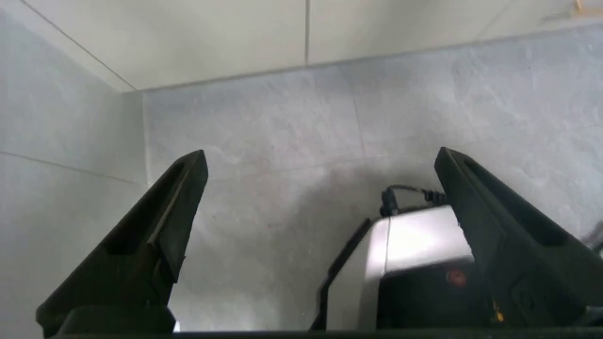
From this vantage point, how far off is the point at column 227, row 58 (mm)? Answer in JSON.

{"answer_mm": 628}

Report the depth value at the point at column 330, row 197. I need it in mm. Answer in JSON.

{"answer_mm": 778}

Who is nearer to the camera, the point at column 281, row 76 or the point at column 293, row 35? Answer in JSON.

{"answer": "point at column 293, row 35"}

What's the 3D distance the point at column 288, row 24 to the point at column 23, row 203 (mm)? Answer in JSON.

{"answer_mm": 502}

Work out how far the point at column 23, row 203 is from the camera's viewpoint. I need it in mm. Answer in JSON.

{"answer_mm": 435}

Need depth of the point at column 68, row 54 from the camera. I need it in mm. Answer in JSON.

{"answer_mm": 525}

